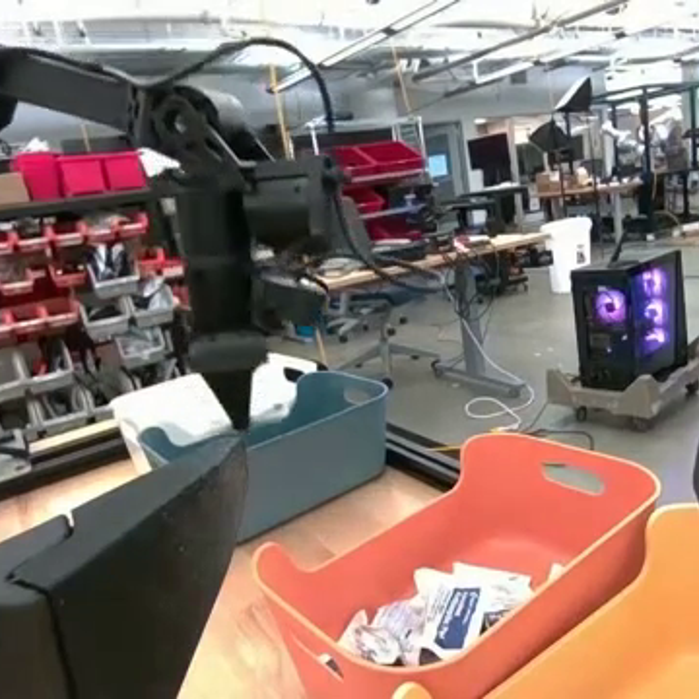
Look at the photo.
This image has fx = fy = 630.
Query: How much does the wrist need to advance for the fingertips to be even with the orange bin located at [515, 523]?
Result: The orange bin located at [515, 523]: 27.5 centimeters.
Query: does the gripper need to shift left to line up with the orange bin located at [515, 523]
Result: No.
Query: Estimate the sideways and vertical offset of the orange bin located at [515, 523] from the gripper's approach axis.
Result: Move 6.4 centimeters to the right and 21.1 centimeters down.
